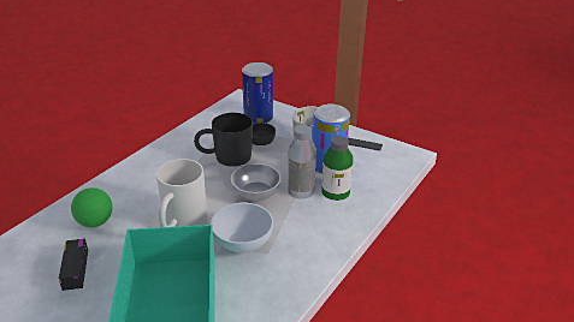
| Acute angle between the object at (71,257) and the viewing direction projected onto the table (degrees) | 12 |
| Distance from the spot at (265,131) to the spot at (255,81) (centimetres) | 11 |
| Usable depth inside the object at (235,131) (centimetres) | 7 |
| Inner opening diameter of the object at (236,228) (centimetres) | 9 |
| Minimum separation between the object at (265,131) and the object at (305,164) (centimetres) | 14 |
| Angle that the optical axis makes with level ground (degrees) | 34 |
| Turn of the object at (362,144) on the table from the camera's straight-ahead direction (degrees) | 71 |
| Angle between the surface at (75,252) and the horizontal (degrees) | 1 |
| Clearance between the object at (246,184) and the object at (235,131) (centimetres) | 5 |
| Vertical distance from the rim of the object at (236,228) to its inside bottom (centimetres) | 4 |
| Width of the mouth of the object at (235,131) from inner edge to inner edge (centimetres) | 8 |
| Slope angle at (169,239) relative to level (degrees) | 90 |
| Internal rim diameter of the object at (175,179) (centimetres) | 7 |
